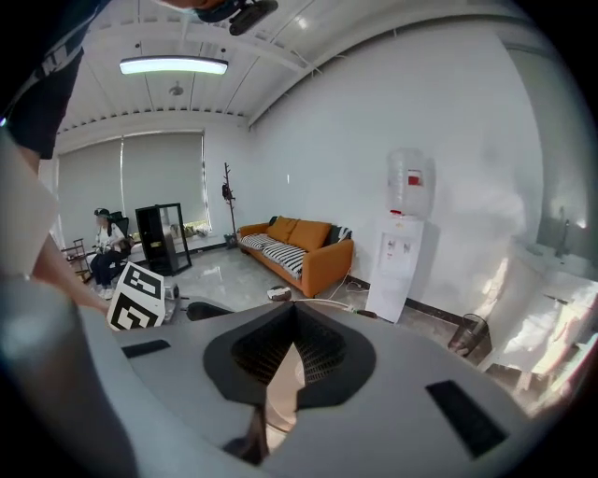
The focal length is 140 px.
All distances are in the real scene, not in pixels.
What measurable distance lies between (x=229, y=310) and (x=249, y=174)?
3.234 meters

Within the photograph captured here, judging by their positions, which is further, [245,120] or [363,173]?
[245,120]

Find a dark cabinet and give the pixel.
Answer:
(158, 239)

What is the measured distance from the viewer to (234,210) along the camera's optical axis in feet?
9.601

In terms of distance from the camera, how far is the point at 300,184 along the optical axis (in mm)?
1922

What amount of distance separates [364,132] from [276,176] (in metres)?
1.584

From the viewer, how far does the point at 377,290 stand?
102.0 centimetres

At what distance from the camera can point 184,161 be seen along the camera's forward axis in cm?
217.4

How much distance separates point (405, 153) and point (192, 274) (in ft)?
9.112

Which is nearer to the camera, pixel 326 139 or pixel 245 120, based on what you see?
pixel 326 139

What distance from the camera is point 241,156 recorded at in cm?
275.8

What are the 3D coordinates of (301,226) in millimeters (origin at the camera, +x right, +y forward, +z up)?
(58, 1807, 90)

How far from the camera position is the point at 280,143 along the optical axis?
2.075m

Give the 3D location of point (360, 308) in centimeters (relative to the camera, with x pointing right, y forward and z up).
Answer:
(59.7, 117.1, -71.0)

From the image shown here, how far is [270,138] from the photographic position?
226.2cm

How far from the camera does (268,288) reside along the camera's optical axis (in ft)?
5.107

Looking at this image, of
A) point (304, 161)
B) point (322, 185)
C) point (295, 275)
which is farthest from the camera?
point (304, 161)

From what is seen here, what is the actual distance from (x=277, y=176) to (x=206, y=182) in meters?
1.527
